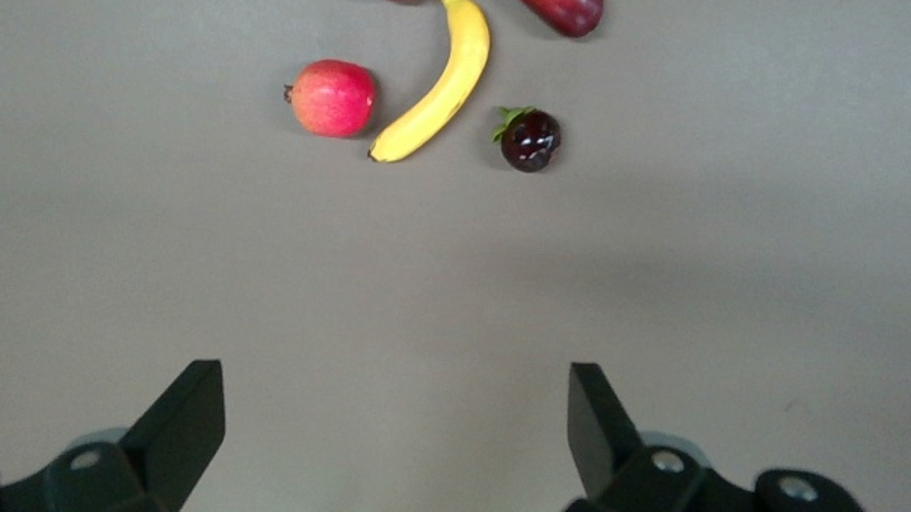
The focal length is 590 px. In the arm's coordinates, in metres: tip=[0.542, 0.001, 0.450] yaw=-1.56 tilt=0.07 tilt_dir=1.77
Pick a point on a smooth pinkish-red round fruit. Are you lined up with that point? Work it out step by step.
Smooth pinkish-red round fruit: pixel (331, 95)
Going straight down, the gripper lands at: (452, 186)
Error right in the picture: about -0.108 m
Error up in the picture: about 0.095 m
Picture right, in the arm's axes = (cos(yaw), sin(yaw)) = (cos(-1.56), sin(-1.56)) = (0.011, -1.000)
Picture up, in the arm's axes = (-sin(yaw), cos(yaw)) = (1.000, 0.011)
Move = error right * picture right + error up * picture up = -0.108 * (0.011, -1.000) + 0.095 * (1.000, 0.011) = (0.094, 0.109) m
Target = tip + move = (0.542, 0.001) + (0.094, 0.109) = (0.636, 0.110) m
Distance to move = sqrt(0.094^2 + 0.109^2) = 0.144 m
Lined up (within 0.02 m)? 0.144 >= 0.02, so no
